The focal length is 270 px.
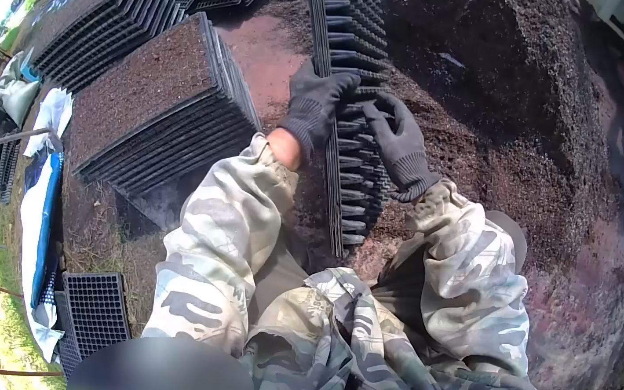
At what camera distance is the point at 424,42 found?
0.707 metres

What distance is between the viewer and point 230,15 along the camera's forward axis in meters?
0.973

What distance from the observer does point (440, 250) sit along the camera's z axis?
30.3cm

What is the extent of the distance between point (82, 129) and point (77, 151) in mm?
65

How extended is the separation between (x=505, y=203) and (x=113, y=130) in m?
1.096

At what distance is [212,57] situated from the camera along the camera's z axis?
0.525 m

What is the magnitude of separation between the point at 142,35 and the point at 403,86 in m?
0.826

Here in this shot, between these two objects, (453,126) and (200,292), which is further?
(453,126)

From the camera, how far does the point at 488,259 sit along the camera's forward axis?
258 millimetres

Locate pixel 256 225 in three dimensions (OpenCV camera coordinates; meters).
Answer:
(-0.064, 0.035, 0.307)

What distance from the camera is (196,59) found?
0.524 metres

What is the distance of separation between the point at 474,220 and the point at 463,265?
0.055m

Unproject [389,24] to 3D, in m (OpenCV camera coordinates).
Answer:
(0.252, -0.533, 0.704)

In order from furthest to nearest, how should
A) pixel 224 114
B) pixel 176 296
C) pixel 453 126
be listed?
1. pixel 453 126
2. pixel 224 114
3. pixel 176 296

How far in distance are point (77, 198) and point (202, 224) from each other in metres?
1.295

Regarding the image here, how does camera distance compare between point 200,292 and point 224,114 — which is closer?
point 200,292

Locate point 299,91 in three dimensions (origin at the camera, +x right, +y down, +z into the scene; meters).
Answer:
(-0.015, -0.129, 0.320)

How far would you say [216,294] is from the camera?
23.6 cm

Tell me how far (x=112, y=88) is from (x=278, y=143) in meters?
0.610

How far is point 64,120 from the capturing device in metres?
1.132

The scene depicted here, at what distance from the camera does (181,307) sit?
21.2 centimetres

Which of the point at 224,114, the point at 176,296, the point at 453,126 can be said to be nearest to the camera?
the point at 176,296
